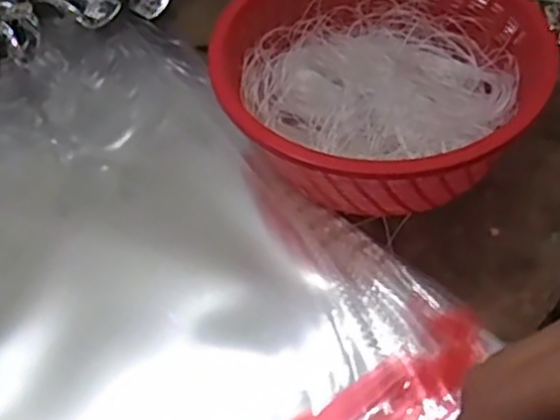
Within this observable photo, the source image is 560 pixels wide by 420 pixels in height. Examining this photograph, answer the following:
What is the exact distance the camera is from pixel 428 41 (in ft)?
1.492

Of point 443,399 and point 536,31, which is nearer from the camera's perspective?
point 443,399

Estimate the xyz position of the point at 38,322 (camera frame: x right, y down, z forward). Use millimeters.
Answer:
(-117, 54, 376)

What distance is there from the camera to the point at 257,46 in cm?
42.7

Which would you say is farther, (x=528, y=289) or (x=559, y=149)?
(x=559, y=149)

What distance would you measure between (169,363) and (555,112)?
0.275 metres

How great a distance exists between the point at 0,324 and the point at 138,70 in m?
0.196

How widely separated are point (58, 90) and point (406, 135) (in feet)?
0.832

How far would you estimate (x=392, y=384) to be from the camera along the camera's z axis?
13.01 inches

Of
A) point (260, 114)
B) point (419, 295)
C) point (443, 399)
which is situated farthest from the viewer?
point (260, 114)

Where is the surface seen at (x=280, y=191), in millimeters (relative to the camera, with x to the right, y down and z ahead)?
(1, -11, 407)

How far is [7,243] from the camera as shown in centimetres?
41.5

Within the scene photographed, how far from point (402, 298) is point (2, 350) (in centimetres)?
19.4

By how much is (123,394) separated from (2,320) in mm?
75

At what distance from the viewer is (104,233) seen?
406 millimetres

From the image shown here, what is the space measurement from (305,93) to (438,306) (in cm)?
14.6

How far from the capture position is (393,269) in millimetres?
374

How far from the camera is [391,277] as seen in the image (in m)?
0.370

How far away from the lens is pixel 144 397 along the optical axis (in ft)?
1.159

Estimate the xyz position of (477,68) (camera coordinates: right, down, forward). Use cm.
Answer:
(12.3, -8.8, 43.5)

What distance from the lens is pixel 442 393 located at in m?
0.327

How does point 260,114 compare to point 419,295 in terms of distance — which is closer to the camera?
point 419,295

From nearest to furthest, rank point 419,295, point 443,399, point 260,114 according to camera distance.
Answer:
point 443,399, point 419,295, point 260,114
